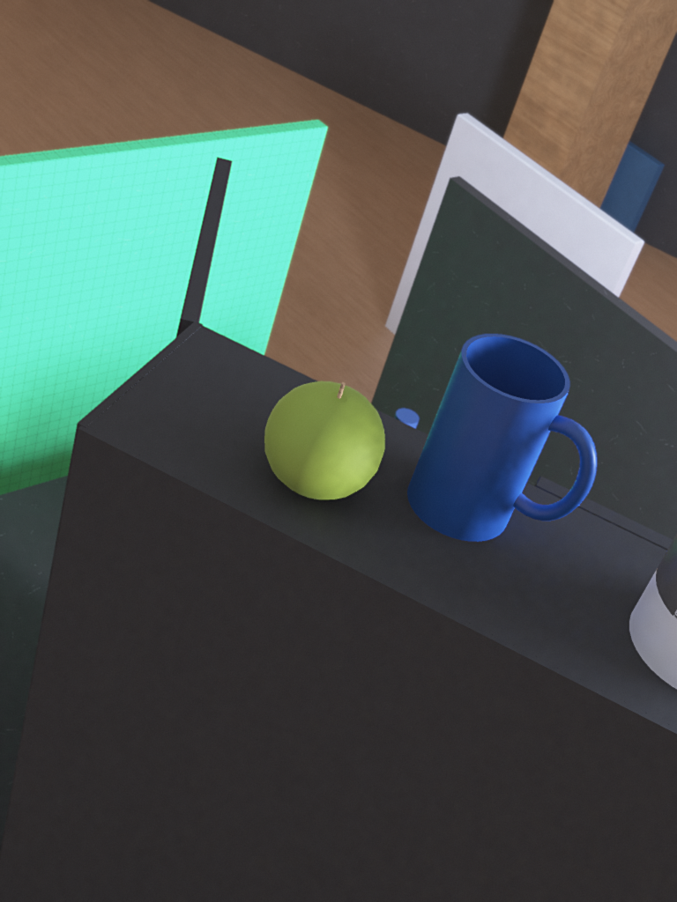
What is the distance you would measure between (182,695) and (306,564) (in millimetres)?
166

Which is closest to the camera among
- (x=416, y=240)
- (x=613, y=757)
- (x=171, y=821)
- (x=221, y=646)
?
(x=613, y=757)

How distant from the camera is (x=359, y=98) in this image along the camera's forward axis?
507.4cm

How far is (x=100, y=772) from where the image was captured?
0.968 metres

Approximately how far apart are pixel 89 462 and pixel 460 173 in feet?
9.344

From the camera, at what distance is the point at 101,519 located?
2.744 ft

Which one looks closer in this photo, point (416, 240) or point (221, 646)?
point (221, 646)

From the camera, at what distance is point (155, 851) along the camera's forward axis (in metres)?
0.990

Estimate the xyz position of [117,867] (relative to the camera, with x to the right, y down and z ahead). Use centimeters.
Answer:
(-17.0, 32.1, 102.0)

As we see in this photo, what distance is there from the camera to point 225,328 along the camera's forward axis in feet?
6.320

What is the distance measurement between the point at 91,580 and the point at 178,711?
0.362ft

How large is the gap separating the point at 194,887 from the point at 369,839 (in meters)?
0.181

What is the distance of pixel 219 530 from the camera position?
2.626 feet

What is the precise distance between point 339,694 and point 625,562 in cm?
20.0

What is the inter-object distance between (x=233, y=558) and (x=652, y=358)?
3.207 ft

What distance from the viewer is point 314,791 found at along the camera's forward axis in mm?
885

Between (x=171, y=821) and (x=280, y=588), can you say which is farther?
(x=171, y=821)

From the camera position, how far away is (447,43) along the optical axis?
4.806 metres

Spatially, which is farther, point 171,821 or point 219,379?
point 171,821

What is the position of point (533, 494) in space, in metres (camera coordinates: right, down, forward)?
(0.129, 0.029, 0.874)

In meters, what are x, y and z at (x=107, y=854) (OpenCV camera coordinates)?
(-0.177, 0.310, 1.017)

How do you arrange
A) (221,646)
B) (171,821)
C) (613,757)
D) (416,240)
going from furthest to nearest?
(416,240) > (171,821) > (221,646) > (613,757)

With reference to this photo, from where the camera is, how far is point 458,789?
0.829 meters
